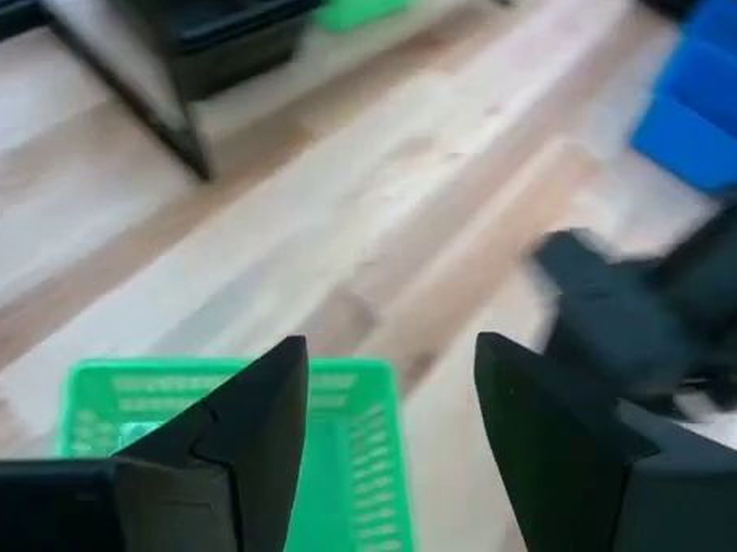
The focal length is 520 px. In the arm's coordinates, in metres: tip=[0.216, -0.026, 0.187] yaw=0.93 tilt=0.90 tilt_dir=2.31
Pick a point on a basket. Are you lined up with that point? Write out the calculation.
Basket: pixel (346, 440)
Spot straight below the gripper: (278, 486)
Offset right in the picture ≈ 0.037 m
Offset up in the picture ≈ 0.026 m
Picture right, in the arm's axes = (cos(yaw), sin(yaw)) = (cos(0.93), sin(0.93)) = (0.598, 0.802)
Picture up, in the arm's axes = (-sin(yaw), cos(yaw)) = (-0.802, 0.598)
Move = offset right × picture right + offset up × picture up = 0.037 × (0.598, 0.802) + 0.026 × (-0.802, 0.598) = (0.001, 0.045) m
New position = tip + move = (0.216, -0.026) + (0.001, 0.045) = (0.217, 0.019) m
Distance to move = √(0.001² + 0.045²) = 0.045 m
Lined up (within 0.02 m)? 0.045 ≥ 0.02, so no
